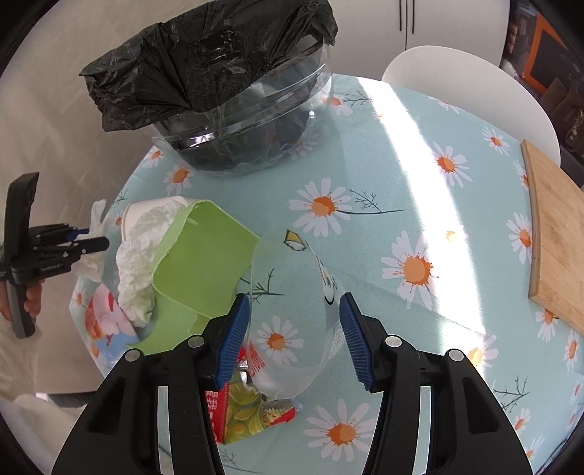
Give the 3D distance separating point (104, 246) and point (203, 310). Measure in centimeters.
around 18.8 centimeters
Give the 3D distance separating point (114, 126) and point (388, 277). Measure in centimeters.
around 26.5 centimeters
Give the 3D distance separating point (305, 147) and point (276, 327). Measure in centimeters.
around 19.5 centimeters
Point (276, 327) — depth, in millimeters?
around 179 millimeters
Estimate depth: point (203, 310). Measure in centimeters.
around 14.3 centimeters
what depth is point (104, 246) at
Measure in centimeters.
around 20.8 centimeters
